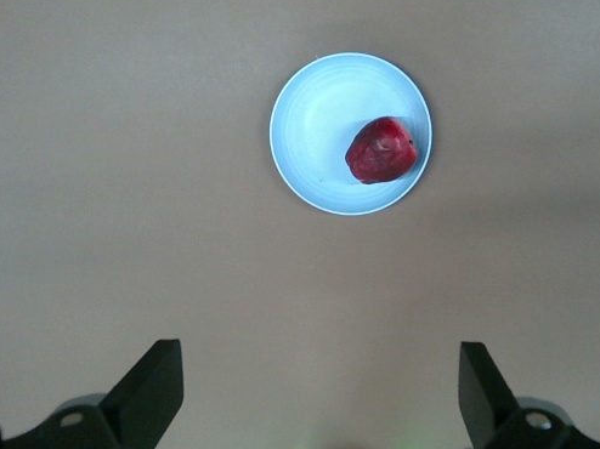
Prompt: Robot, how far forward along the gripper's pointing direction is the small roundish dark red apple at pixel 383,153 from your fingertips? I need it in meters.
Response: That'd be 0.380 meters.

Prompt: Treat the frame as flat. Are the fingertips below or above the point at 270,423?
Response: The fingertips appear above the point at 270,423 in the frame.

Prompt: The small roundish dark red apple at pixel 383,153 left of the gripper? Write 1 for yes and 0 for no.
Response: 0

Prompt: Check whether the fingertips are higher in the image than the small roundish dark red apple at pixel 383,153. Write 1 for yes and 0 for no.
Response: 0.

